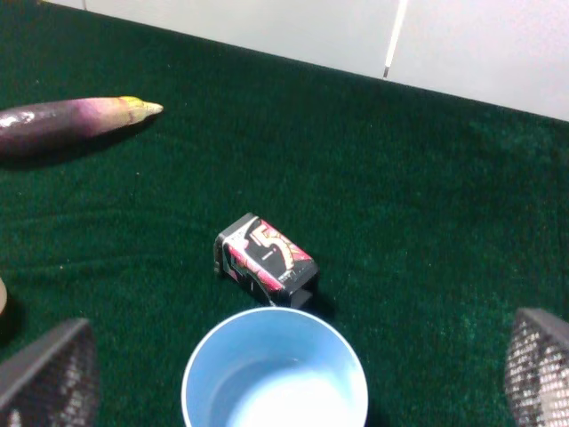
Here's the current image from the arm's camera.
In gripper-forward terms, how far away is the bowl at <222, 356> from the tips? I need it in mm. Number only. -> 196
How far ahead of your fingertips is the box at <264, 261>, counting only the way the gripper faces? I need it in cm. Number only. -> 27
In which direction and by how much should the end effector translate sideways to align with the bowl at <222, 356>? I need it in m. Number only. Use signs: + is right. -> -0.04
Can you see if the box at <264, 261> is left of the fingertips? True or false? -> true
